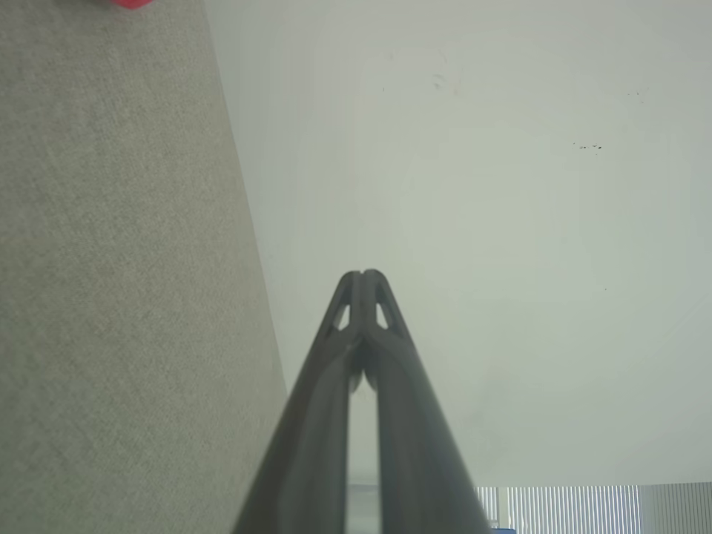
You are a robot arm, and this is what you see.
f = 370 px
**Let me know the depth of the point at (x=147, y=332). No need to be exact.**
Around 22 cm.

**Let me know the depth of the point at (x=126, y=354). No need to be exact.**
Around 20 cm.

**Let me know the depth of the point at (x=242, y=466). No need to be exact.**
Around 36 cm.

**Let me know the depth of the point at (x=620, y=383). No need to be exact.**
Around 61 cm.

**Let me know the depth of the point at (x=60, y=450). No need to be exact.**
Around 16 cm.

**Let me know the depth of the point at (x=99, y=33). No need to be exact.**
Around 17 cm.

